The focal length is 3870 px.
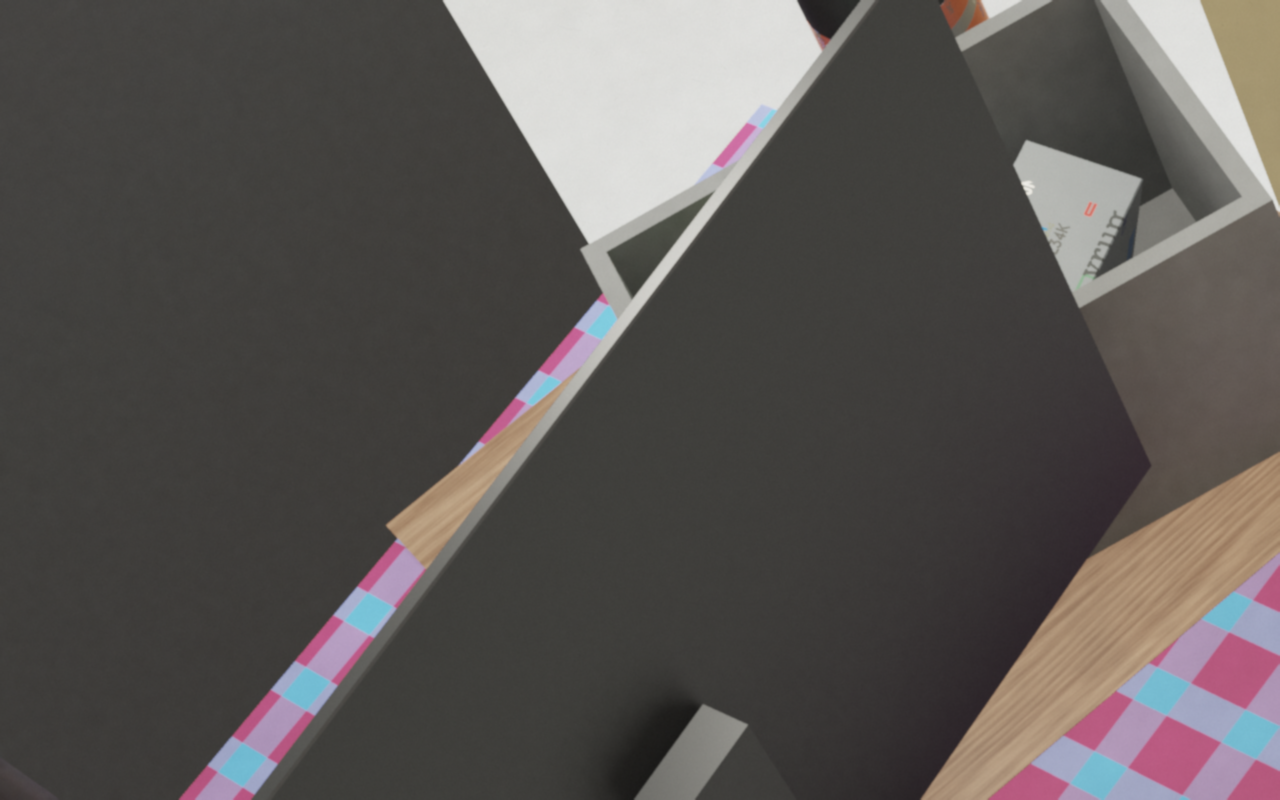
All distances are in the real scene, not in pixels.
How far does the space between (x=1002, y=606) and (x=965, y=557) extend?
0.048 metres

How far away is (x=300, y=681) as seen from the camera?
2096 mm

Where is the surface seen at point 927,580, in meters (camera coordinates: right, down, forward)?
(0.128, 0.081, 1.730)

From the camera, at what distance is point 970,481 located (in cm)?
173.2

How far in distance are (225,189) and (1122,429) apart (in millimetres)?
756

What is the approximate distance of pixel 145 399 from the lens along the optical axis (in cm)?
239.4

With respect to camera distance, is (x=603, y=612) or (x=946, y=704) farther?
(x=946, y=704)

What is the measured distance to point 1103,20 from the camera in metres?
1.972

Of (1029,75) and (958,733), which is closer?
(958,733)

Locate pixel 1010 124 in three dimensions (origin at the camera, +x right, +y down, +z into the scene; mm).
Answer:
(191, -142, 2000)

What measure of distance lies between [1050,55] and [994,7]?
1.388 meters

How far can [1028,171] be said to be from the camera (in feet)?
6.353

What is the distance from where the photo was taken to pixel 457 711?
1.506 meters

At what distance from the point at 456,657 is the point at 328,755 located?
7.0cm

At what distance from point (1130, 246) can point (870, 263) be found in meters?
0.376

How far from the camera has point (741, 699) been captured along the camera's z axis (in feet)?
5.409

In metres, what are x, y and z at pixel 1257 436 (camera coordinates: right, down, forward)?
(0.308, 0.018, 1.933)

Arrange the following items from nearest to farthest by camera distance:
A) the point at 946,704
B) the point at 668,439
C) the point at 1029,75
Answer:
1. the point at 668,439
2. the point at 946,704
3. the point at 1029,75

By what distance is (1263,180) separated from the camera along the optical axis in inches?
123.01

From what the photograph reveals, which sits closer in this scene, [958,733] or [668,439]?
[668,439]

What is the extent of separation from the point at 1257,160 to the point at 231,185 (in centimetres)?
106.7

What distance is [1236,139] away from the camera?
316.1 cm

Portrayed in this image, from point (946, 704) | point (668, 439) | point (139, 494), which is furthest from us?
point (139, 494)
